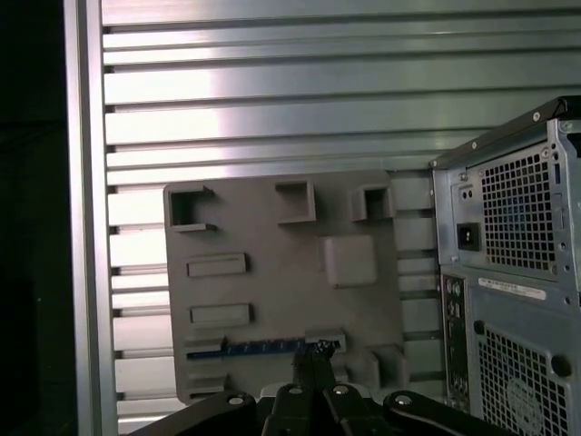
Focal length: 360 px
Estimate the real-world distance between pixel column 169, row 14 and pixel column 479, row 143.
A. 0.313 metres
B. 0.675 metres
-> A
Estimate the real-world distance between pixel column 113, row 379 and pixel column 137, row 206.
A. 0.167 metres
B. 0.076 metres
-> A
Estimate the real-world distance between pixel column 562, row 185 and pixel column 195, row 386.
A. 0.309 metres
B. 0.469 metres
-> A
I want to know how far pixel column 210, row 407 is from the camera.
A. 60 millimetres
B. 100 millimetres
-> B
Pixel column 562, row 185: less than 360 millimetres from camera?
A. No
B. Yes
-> B
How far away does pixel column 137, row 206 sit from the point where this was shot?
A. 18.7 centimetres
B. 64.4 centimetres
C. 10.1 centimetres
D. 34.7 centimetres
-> D
